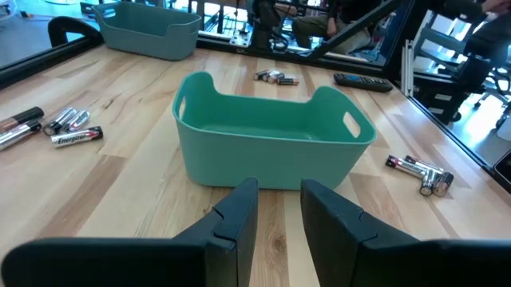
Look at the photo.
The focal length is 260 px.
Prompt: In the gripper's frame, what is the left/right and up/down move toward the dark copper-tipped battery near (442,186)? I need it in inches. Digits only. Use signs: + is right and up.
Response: [8.7, -3.9]

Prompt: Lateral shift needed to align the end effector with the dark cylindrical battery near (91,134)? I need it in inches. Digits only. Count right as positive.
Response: -7.9

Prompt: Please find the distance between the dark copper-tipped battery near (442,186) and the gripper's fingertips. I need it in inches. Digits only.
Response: 12.0

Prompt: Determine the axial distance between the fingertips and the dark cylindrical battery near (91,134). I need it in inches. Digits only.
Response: 7.3

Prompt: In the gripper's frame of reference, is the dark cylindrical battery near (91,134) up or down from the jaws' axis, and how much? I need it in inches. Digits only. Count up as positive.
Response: -1.2

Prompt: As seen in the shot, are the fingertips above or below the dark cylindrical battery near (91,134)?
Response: below

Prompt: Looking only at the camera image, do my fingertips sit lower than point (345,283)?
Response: no

